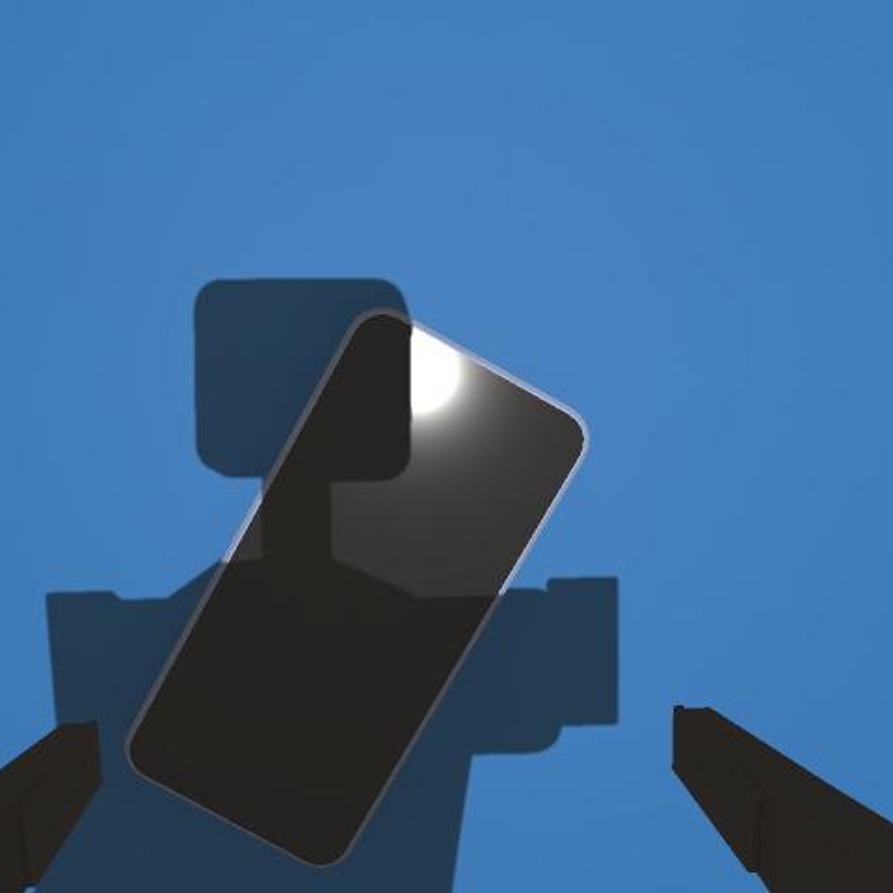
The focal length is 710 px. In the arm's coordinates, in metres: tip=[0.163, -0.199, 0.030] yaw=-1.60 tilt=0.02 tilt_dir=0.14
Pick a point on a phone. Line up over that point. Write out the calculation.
Phone: at (356, 586)
Spot straight below the gripper: (380, 598)
Error right in the picture: about -0.007 m
Error up in the picture: about 0.004 m
Picture right, in the arm's axes = (cos(yaw), sin(yaw)) = (cos(-1.60), sin(-1.60)) = (-0.029, -1.000)
Picture up, in the arm's axes = (-sin(yaw), cos(yaw)) = (1.000, -0.029)
Move = error right * picture right + error up * picture up = -0.007 * (-0.029, -1.000) + 0.004 * (1.000, -0.029) = (0.004, 0.007) m
New position = tip + move = (0.163, -0.199) + (0.004, 0.007) = (0.167, -0.192) m
Distance to move = sqrt(0.004^2 + 0.007^2) = 0.008 m
Lined up to begin with (within 0.02 m)? 0.008 < 0.02, so yes
